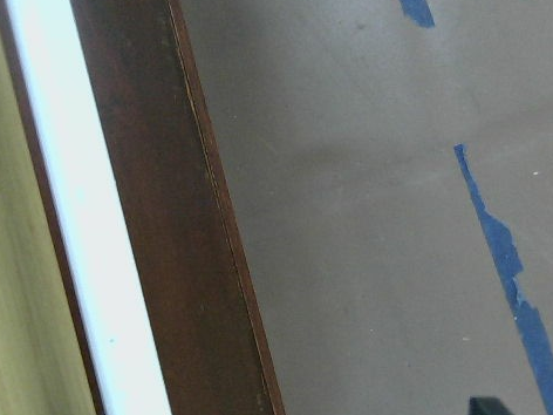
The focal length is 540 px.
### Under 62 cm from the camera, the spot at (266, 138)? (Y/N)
Y

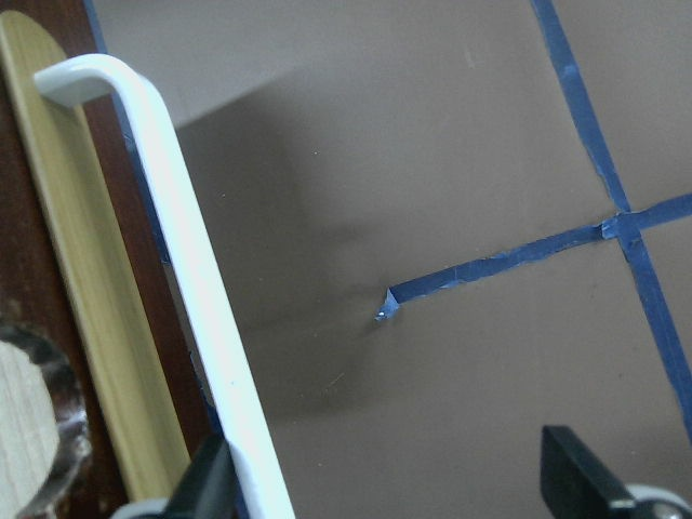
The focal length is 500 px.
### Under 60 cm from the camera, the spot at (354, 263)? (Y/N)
Y

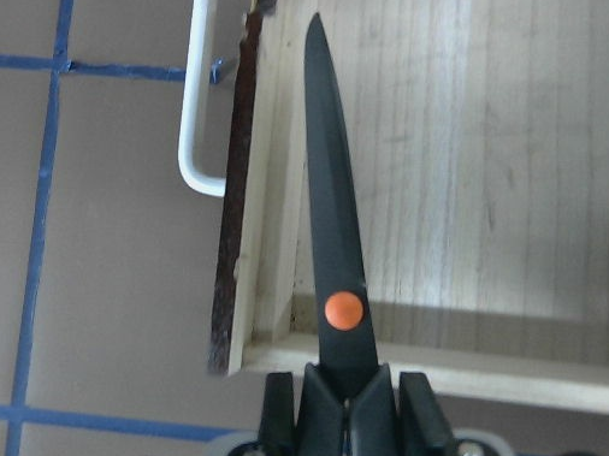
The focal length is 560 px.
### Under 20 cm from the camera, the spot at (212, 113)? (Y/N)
N

